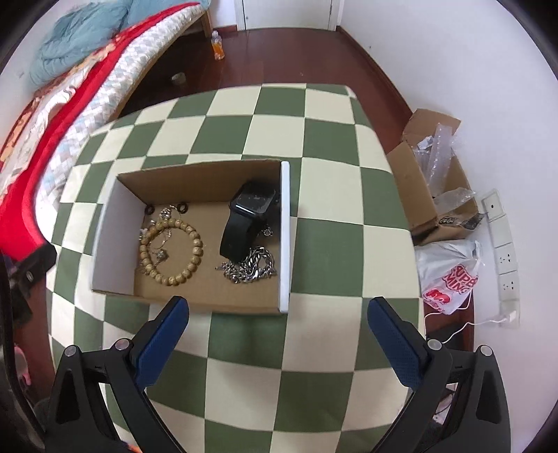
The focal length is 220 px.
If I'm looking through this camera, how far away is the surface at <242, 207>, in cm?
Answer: It's 16.9 centimeters away.
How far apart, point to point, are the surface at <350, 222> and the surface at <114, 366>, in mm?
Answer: roughly 230 millimeters
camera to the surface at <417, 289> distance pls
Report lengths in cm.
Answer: 19.9 centimeters from the camera.
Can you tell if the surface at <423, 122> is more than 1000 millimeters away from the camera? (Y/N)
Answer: N
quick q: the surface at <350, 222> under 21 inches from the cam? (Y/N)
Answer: Y
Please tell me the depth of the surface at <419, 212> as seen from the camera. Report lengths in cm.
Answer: Estimated at 53.2 centimeters.
